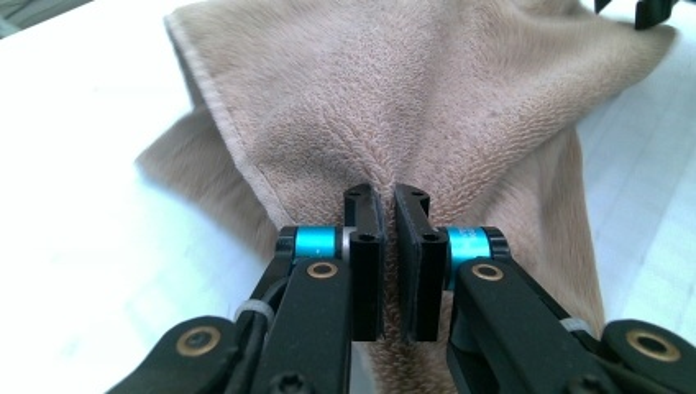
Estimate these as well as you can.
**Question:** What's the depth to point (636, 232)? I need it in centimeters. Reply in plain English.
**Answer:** The distance between the lens and point (636, 232) is 20.7 cm.

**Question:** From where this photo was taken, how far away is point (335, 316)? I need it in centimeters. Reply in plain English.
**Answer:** From the lens, point (335, 316) is about 5.8 cm away.

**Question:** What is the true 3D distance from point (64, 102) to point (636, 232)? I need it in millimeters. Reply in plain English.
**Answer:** Point (636, 232) lies at a distance from point (64, 102) of about 394 mm.

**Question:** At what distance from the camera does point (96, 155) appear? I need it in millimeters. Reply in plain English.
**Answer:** The z-distance from the camera to point (96, 155) is 232 mm.

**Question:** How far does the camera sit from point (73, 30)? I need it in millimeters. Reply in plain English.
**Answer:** The camera sees point (73, 30) at a depth of 324 mm.

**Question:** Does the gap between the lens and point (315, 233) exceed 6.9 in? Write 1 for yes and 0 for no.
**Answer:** 0

